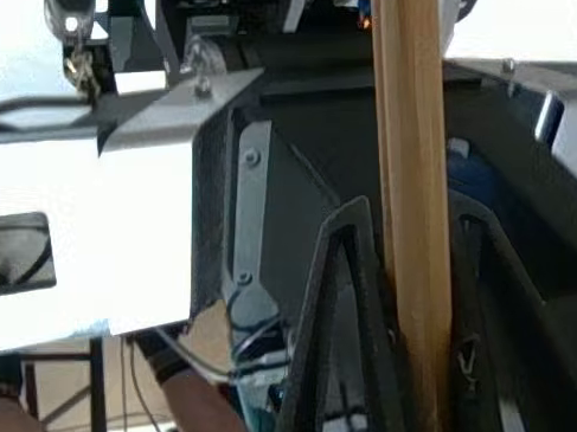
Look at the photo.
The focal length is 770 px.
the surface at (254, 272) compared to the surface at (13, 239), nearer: the surface at (13, 239)
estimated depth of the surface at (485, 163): 0.44 m
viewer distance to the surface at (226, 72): 0.51 m
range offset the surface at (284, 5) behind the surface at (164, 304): 0.29 m
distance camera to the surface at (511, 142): 0.45 m
